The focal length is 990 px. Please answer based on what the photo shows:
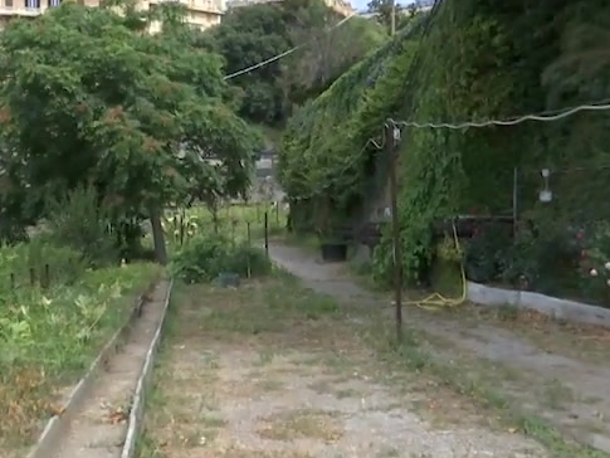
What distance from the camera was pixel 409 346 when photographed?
11.3 meters

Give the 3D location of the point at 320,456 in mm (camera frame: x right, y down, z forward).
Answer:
(94, 1468, 6516)

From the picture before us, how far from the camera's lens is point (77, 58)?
70.8ft

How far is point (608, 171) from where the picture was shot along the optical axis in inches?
521

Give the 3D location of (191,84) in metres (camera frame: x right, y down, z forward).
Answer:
(-2.77, -3.52, 24.03)

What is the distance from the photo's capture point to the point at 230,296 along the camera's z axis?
18.3m

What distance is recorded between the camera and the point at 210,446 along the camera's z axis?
6.75m

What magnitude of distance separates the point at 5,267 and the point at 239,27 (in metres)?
58.4

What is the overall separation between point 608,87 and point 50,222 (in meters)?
12.1

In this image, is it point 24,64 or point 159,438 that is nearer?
point 159,438

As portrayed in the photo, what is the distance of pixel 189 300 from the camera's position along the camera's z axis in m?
17.7

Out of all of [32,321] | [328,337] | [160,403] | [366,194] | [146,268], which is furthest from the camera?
[366,194]

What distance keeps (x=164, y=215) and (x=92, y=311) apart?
1286 cm

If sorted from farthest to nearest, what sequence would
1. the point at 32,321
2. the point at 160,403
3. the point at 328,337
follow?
the point at 328,337 > the point at 32,321 > the point at 160,403

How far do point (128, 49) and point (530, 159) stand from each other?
975 cm

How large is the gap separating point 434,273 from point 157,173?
662 cm

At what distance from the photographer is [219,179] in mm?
23349

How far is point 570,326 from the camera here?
1262 centimetres

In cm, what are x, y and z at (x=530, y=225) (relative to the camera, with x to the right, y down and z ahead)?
(339, -5, 1523)

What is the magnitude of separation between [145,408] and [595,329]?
255 inches

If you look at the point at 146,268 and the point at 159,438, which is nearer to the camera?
the point at 159,438

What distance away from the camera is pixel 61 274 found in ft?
51.7
